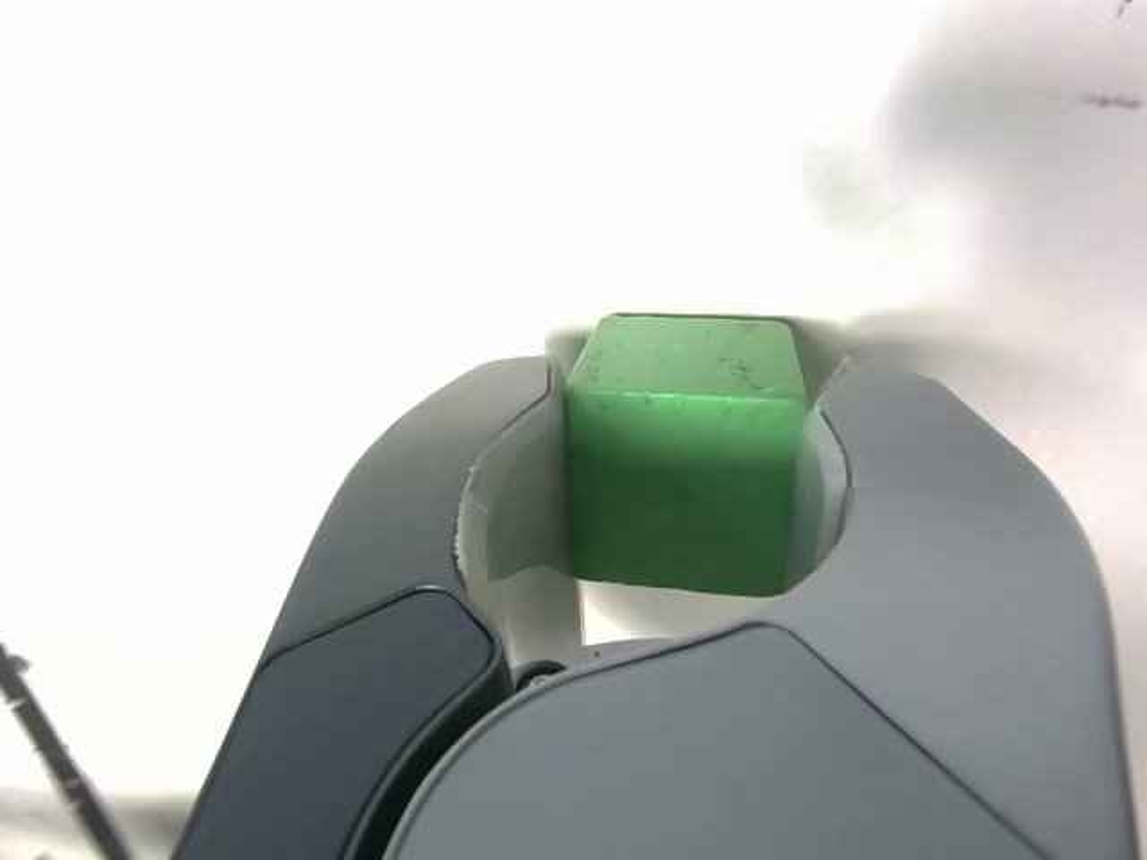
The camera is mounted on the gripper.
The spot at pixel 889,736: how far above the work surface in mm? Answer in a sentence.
Relative to the work surface, the height of the spot at pixel 889,736 is 107 millimeters.
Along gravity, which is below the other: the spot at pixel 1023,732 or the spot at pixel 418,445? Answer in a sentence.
Of the spot at pixel 1023,732 and the spot at pixel 418,445, the spot at pixel 418,445 is lower.
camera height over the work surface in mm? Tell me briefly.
The camera is 149 millimeters above the work surface.
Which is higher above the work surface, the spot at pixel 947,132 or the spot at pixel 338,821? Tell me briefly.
The one that's higher is the spot at pixel 338,821.
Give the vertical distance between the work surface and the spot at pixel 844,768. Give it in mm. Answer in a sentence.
Relative to the work surface, the height of the spot at pixel 844,768 is 111 millimeters.
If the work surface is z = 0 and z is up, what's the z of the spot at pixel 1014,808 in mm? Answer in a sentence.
The spot at pixel 1014,808 is 112 millimeters above the work surface.
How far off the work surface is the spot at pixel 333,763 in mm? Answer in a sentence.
Measured up from the work surface, the spot at pixel 333,763 is at 114 millimeters.
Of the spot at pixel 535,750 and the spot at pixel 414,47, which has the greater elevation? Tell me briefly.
The one that's higher is the spot at pixel 535,750.
